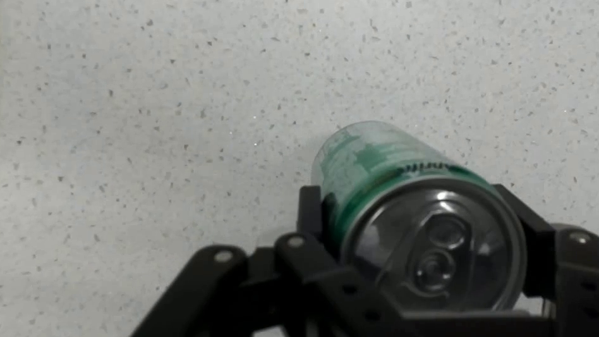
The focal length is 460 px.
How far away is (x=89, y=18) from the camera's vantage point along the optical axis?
9.28 inches

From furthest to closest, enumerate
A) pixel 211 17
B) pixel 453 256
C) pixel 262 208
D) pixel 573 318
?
pixel 262 208, pixel 211 17, pixel 453 256, pixel 573 318

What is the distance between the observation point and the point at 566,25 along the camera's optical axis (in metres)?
0.250

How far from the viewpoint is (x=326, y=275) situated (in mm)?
100

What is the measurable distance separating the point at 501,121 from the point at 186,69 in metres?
0.178

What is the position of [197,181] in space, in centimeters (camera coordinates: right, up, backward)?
(-5.6, -0.7, -25.8)

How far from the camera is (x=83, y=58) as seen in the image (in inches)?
9.45

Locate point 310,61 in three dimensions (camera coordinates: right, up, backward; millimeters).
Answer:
(6, 58, -247)

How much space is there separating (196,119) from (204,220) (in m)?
0.057

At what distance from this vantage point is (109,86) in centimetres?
24.4

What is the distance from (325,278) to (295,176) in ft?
0.536

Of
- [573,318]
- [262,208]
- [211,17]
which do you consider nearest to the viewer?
[573,318]

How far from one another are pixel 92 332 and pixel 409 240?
217 millimetres

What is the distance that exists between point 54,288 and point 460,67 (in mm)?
259

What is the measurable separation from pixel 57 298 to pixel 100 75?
0.422 feet

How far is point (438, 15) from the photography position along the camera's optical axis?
0.245 m

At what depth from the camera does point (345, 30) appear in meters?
0.244

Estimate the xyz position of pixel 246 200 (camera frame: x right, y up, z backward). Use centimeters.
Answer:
(-3.0, -1.8, -26.2)

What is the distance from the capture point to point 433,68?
0.825 feet

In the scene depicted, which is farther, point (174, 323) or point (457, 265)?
point (457, 265)

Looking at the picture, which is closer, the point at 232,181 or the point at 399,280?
the point at 399,280

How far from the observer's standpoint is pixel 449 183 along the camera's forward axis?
13.4cm

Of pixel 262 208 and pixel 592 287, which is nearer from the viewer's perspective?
pixel 592 287
